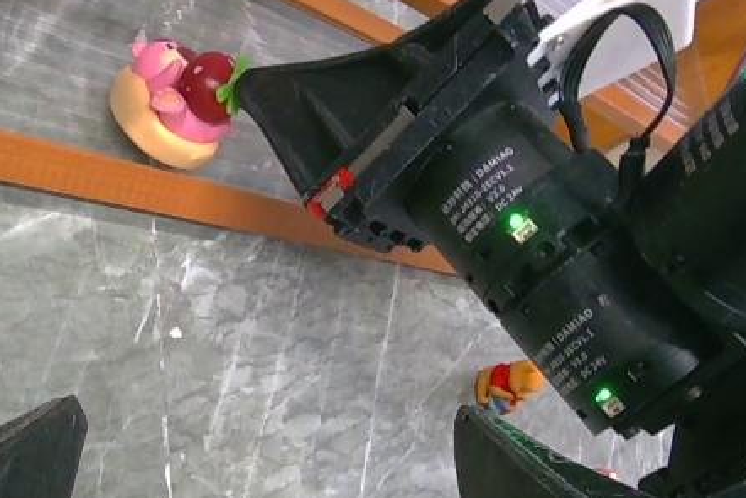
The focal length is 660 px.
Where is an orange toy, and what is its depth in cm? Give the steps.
Pixel: (505, 385)
Opposite edges: (494, 367), (520, 402)
Span in the image = √((520 − 494)² + (402 − 367)²) = 44 px
Physical span ≈ 3.0 cm
Distance from the camera = focal length × physical span / span in the image = 660 × 3.0 / 44 = 45.0 cm
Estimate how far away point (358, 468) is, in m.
0.389
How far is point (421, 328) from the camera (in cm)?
45.6
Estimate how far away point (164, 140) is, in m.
0.309
